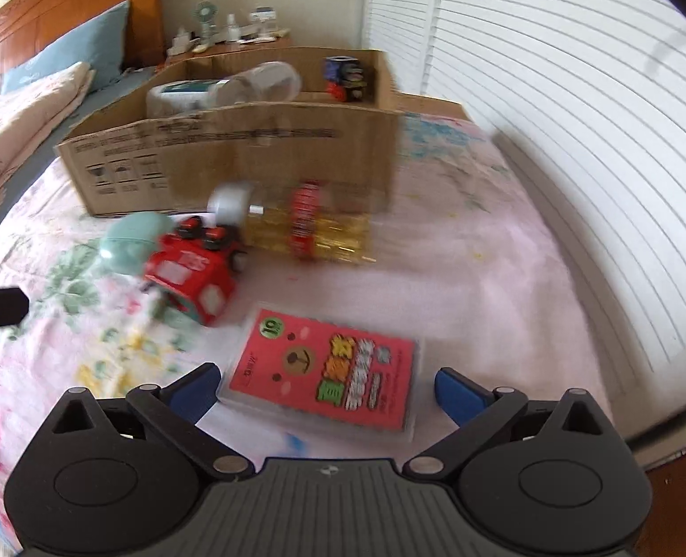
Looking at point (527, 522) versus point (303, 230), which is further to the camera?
point (303, 230)

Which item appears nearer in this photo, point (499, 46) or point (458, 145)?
point (458, 145)

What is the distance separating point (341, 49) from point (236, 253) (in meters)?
0.313

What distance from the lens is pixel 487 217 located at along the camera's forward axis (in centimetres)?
23.2

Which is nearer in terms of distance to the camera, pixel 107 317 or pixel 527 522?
pixel 527 522

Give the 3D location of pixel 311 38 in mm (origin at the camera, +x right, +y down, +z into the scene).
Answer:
(-127, -1092, 1207)

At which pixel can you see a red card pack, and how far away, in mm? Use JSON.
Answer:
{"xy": [327, 383], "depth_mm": 146}

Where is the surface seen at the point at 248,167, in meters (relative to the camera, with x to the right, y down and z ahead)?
(-0.058, -0.070, 0.193)

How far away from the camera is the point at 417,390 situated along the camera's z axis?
5.87 inches

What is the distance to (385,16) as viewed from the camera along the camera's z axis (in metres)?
0.921

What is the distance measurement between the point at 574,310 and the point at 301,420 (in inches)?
7.39

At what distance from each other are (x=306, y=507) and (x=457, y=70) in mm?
715

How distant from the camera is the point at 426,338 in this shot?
0.168 metres

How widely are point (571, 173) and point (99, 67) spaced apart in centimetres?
135.3

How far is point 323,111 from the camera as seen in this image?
166 millimetres

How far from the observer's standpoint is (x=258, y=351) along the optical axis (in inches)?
6.10

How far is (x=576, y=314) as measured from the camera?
0.596 ft

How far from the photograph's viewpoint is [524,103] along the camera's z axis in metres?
0.386
